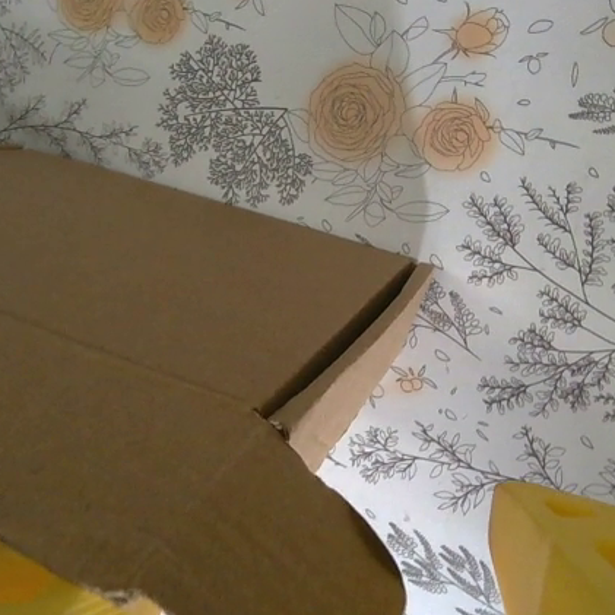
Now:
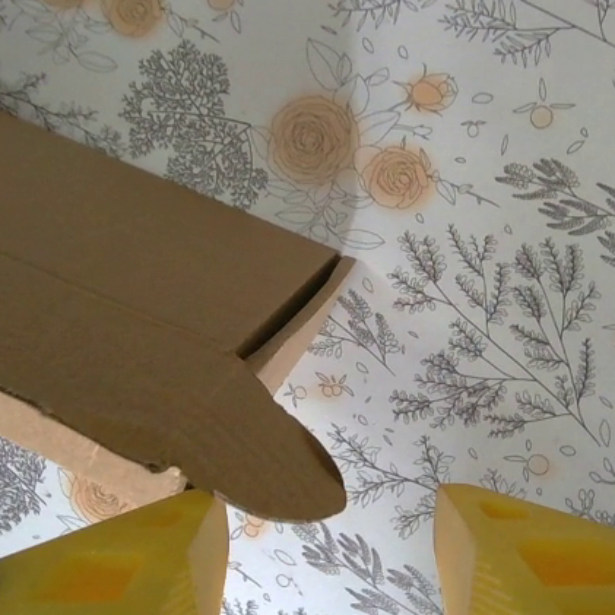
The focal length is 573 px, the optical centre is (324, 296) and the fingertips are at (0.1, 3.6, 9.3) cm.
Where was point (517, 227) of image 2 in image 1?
[605, 167]
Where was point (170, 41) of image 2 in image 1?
[196, 40]
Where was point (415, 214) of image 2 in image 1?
[479, 173]
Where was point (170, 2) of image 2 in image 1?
[191, 0]
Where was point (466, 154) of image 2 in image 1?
[530, 94]
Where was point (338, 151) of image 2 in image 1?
[383, 118]
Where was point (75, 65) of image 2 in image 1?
[111, 84]
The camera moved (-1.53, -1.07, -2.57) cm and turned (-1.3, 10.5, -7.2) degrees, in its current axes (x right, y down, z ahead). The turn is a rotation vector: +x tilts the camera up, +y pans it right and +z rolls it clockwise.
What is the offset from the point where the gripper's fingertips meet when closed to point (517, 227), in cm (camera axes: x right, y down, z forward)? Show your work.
Match in image 1: (605, 167)
Lens distortion: small
Corrected for the turn = (605, 167) rotated by (1.3, -10.5, 7.2) degrees = (499, 190)
Parallax in y = 190 - 227 = -37 px
Pixels from centre = 190 - 296 = -106 px
Depth = (focal length · move down - pixels from centre · move ahead) / parallax = (573 · (-1.07) - (-106) · (-2.57)) / (-37) = (-613.11 - 272.42) / (-37) = -885.53 / (-37) = 23.9 cm
Right of the camera = (x - centre x) · depth / focal length = (517 - 324) · 23.9 / 573 = 8.1 cm
Down from the camera = (y - centre y) · depth / focal length = (227 - 296) · 23.9 / 573 = -2.9 cm
From the fingertips = (right, down, depth) - fingertips = (8.1, -2.9, 23.9) - (0.1, 3.6, 9.3) = (8.0, -6.5, 14.6) cm
Is that point where the fingertips would close? no
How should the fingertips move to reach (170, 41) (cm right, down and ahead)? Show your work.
Match in image 1: (196, 40)
Lens distortion: small
Corrected for the turn = (196, 40) rotated by (1.3, -10.5, 7.2) degrees = (115, -12)
Parallax in x = 115 - 170 = -55 px
Pixels from centre = 115 - 324 = -209 px
Depth = (focal length · move right - pixels from centre · move ahead) / parallax = (573 · (-1.53) - (-209) · (-2.57)) / (-55) = (-876.69 - 537.13) / (-55) = -1413.82 / (-55) = 25.7 cm
Right of the camera ≈ -7.0 cm
Down from the camera ≈ -11.5 cm
From the fingertips = (right, down, depth) - fingertips = (-7.0, -11.5, 25.7) - (0.1, 3.6, 9.3) = (-7.1, -15.1, 16.4) cm
Is that point where the fingertips would close? no
